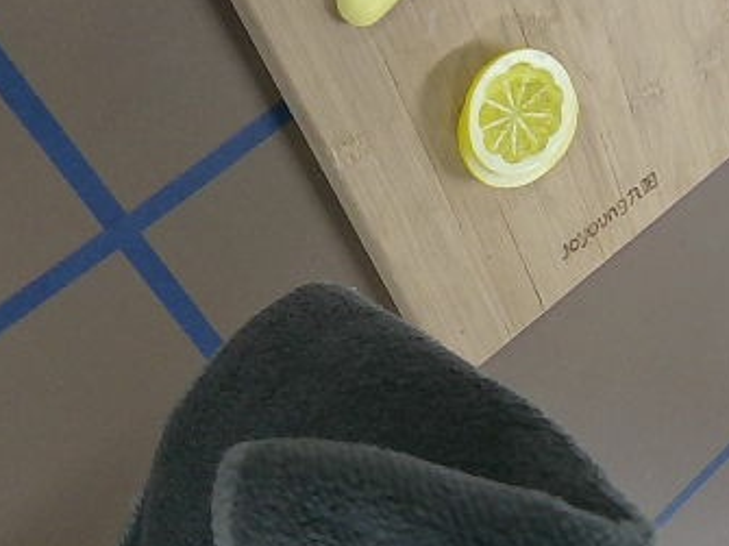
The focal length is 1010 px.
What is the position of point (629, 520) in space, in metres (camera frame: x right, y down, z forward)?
(0.042, 0.039, 0.160)

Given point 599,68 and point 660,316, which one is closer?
point 599,68

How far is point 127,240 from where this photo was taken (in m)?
0.411

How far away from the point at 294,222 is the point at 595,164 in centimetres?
15.9

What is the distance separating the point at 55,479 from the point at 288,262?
128mm

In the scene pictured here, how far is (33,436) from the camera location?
422mm

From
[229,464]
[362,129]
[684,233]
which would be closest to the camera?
[229,464]

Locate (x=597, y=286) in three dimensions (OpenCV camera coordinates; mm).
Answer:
(129, 8, 555)

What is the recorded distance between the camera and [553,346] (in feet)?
1.815

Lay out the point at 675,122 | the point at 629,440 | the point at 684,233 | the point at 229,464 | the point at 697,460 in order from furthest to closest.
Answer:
the point at 697,460
the point at 629,440
the point at 684,233
the point at 675,122
the point at 229,464

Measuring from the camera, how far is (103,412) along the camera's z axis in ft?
1.421

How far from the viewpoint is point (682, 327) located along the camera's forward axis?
23.82 inches

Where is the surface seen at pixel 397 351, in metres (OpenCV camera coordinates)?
(0.006, 0.014, 0.183)

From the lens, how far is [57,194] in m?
0.391

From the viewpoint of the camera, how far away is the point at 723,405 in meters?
0.654

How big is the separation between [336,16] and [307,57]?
2.0cm

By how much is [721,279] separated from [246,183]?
0.326 metres

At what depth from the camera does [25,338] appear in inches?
15.95

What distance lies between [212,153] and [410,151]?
86 millimetres

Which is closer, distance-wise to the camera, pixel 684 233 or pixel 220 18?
pixel 220 18

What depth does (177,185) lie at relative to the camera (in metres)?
0.412

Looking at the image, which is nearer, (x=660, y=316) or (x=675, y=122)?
(x=675, y=122)

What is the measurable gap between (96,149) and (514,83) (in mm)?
174
